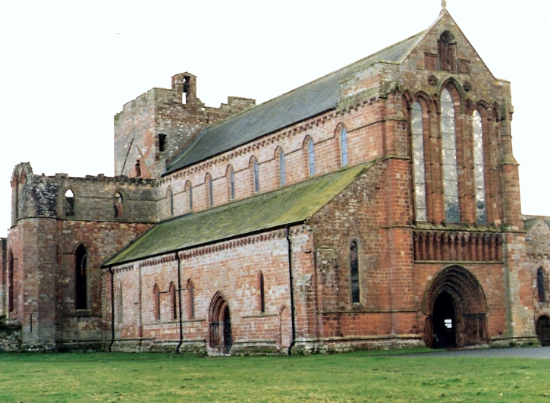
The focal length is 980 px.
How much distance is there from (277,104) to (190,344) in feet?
51.7

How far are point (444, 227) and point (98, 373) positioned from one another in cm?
2012

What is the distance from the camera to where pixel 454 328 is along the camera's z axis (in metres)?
48.2

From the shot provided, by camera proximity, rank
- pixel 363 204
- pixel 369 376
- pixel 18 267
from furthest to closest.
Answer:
pixel 18 267
pixel 363 204
pixel 369 376

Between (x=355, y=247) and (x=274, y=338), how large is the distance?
5.70 meters

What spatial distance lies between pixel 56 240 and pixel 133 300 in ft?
23.7

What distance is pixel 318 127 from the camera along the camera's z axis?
1986 inches

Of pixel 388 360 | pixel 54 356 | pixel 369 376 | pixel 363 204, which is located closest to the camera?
pixel 369 376

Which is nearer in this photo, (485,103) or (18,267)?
(485,103)

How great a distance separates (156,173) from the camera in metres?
68.4

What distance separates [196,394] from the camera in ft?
77.6

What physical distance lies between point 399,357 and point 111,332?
30.7 metres

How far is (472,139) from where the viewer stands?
161 ft

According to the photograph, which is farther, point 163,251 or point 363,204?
point 163,251

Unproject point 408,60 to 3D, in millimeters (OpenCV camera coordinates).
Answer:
(6351, -6712, 46755)

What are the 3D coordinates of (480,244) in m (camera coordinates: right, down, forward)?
(10.08, 2.12, 48.19)

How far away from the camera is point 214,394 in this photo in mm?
23560

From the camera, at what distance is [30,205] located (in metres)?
62.8

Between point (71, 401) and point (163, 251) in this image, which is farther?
point (163, 251)

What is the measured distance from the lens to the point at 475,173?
49.1 metres

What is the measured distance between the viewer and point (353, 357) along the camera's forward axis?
37780 millimetres

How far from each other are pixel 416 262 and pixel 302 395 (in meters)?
24.0

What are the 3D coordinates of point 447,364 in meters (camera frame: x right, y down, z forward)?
(5.39, 5.08, 30.63)
